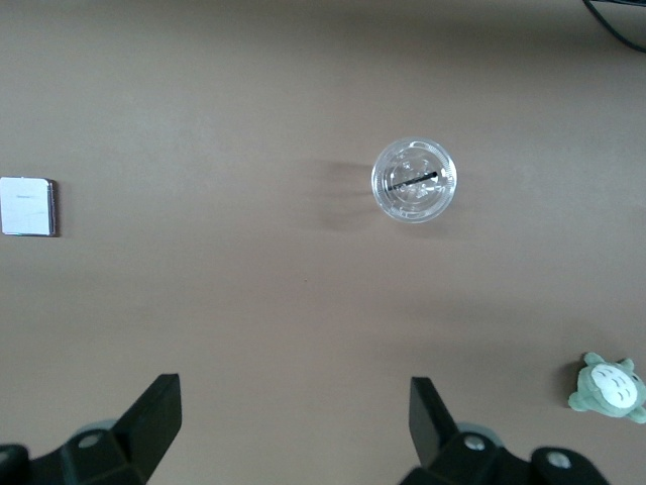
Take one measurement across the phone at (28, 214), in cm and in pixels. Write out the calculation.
Actual size ≈ 8.6 cm
Edge pixels: (28, 178), (28, 235)
Size in the image = 235 - 178 = 57 px
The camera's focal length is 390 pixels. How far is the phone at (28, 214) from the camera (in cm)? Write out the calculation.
Distance from the camera = focal length · actual size / size in the image = 390 · 8.6 / 57 = 58.8 cm
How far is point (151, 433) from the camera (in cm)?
12.4
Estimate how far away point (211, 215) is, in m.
0.60
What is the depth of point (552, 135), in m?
0.58
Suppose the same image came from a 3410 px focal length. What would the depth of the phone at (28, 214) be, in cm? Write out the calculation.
Distance from the camera = focal length · actual size / size in the image = 3410 · 8.6 / 57 = 514.5 cm
